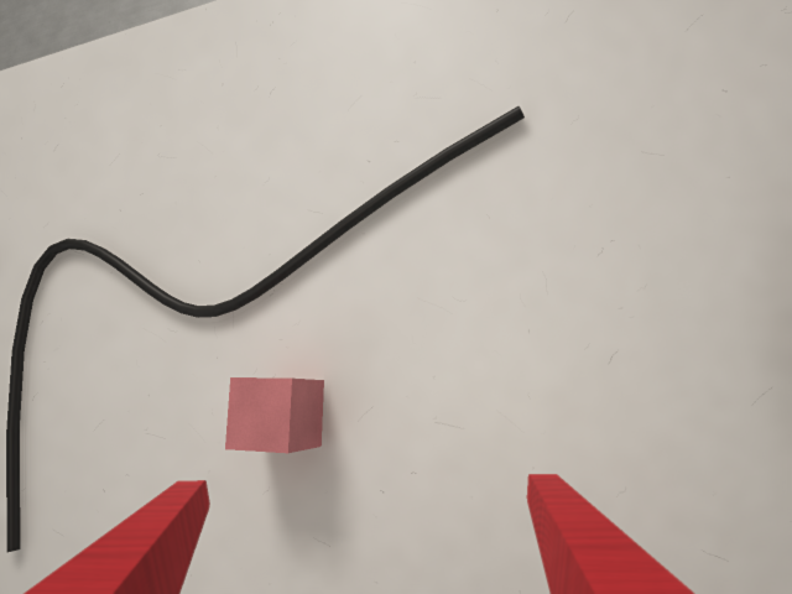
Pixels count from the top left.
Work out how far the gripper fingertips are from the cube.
10.2 cm
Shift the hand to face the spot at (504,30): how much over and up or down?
Right by 6.1 cm, up by 13.3 cm
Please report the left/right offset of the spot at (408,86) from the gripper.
Right by 1.4 cm
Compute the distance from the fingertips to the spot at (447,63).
21.6 cm
